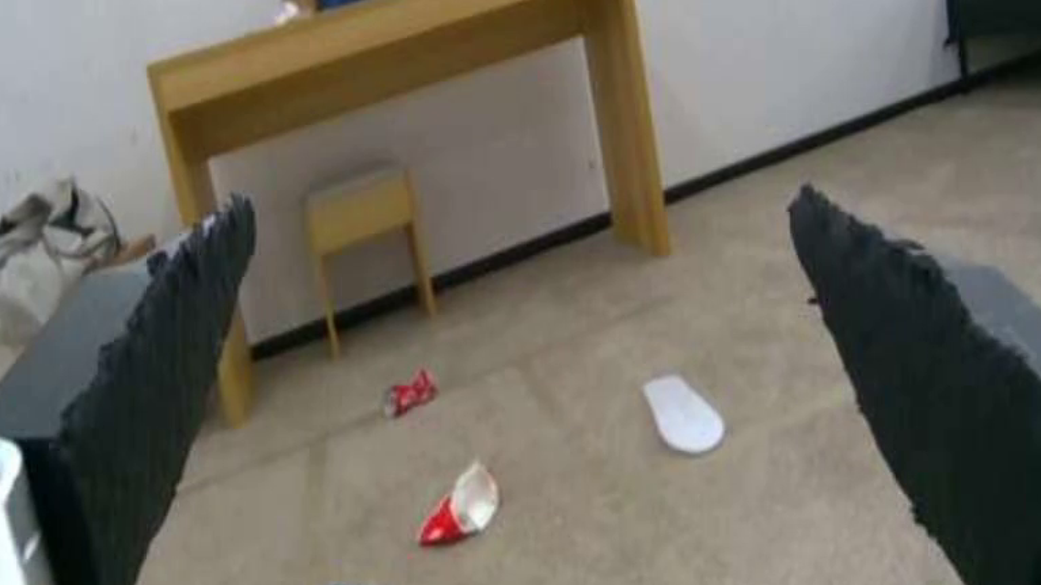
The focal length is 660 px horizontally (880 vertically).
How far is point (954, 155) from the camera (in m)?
2.112
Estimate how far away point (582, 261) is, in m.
2.252
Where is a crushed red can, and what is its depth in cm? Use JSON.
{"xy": [411, 394], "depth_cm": 164.2}
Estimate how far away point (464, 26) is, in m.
2.206
